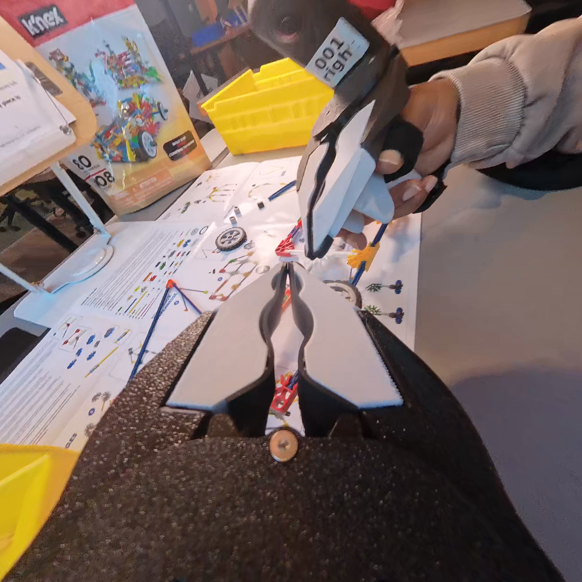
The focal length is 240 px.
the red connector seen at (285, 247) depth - 11.3 inches.
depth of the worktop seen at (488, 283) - 8.0 inches.
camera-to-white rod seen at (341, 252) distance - 9.6 inches.
